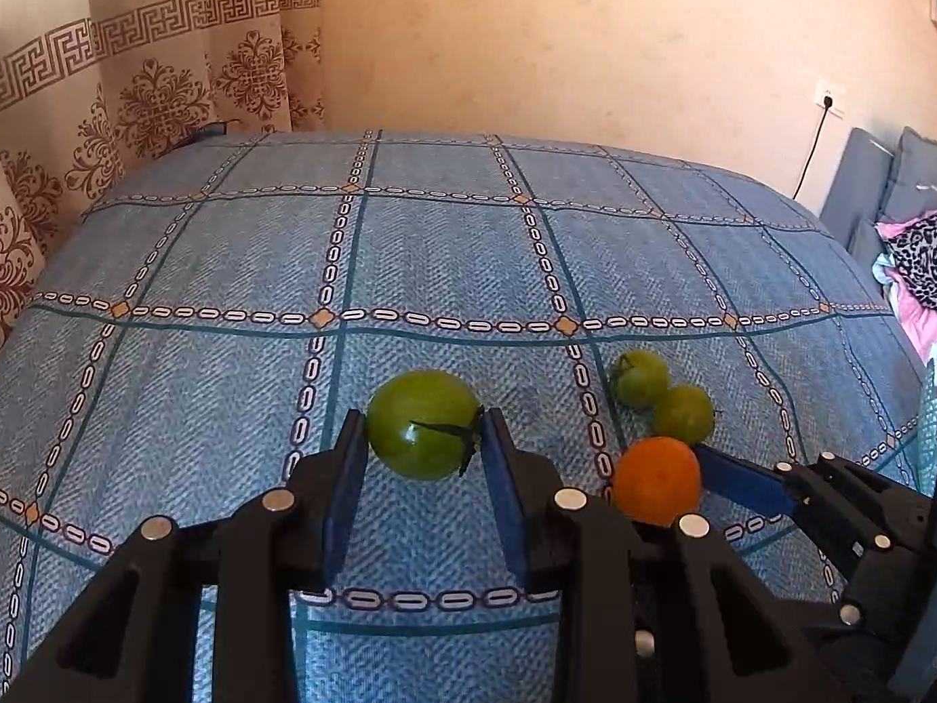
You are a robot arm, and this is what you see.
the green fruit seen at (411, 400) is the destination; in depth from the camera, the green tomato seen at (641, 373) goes closer
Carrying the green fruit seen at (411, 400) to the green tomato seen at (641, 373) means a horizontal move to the right in the frame.
